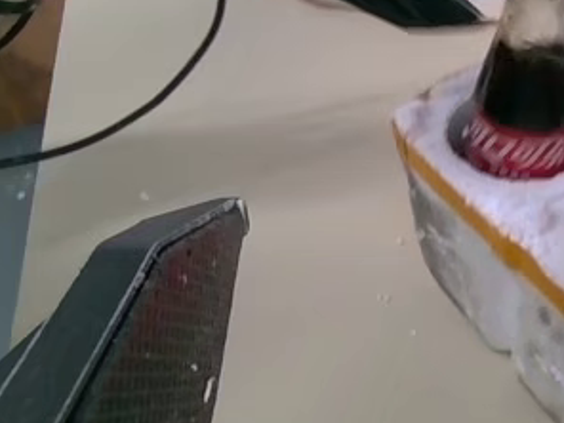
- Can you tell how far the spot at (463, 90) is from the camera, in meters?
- 0.331 meters.
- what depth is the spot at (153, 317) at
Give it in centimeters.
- 7.5 centimeters.
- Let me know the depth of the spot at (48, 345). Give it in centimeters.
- 6.9 centimeters.
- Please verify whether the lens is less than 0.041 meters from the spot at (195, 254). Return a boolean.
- False
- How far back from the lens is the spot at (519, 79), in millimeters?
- 285 millimeters.
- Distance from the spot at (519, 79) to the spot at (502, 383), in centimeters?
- 14.7 centimeters.
